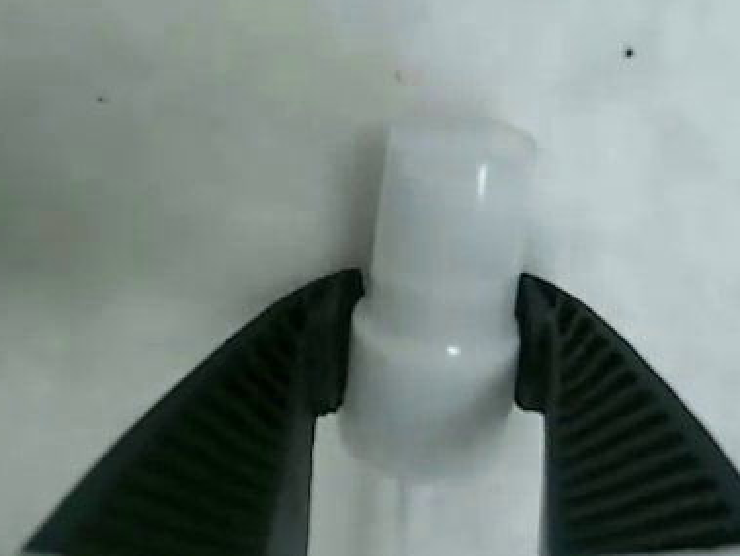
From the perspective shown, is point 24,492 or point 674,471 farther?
point 24,492

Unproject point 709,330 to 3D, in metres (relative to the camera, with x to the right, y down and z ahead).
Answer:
(0.050, 0.008, 0.126)

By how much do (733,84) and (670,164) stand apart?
13 mm

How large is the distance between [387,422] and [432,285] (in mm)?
21

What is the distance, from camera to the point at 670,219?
119 mm

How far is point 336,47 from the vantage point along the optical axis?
11.2 cm

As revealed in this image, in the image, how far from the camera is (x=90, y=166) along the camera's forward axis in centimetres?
12.4

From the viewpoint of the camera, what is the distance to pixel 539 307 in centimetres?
11.9

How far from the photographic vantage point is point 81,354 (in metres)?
0.138

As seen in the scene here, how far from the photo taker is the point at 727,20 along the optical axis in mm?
106

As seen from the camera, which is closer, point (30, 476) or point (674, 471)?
point (674, 471)

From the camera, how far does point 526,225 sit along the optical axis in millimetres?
119

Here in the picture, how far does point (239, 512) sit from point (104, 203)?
53 mm

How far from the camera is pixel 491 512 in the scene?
0.148 metres

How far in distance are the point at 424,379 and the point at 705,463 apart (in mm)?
38

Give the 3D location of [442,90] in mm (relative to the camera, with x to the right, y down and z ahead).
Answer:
(9, -25, 114)

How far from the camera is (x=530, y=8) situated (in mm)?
107

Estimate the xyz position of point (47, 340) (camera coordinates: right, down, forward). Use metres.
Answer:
(-0.047, 0.009, 0.138)

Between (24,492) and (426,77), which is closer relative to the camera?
(426,77)

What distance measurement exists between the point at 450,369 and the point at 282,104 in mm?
42

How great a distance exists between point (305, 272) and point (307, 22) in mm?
36
